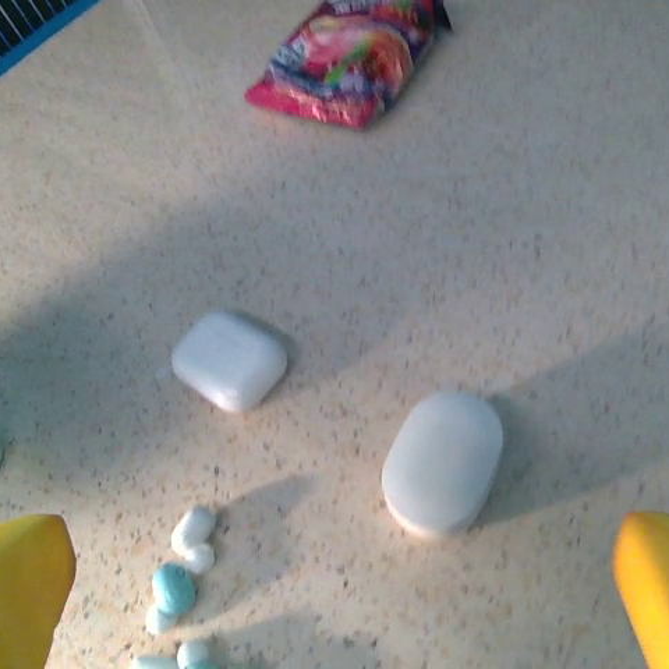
Prompt: Swinging the camera to the right, is the white oval case located at x=443, y=460 lost from view later or earlier than the middle of the current shot?
Response: later

Prompt: If a marble started at the white oval case located at x=443, y=460 and rolled straight toward the left edge of the photo, would it cross the photo's centre line?
Response: yes

Prompt: To keep clear of the earbuds located at x=174, y=591, which way should the gripper head, right or left, from the camera's view?
Response: right

Prompt: Suppose the earbuds located at x=174, y=591 was the goal and the gripper had been traveling to the right as the camera sees it. Has it overshot or stopped short?
Response: overshot

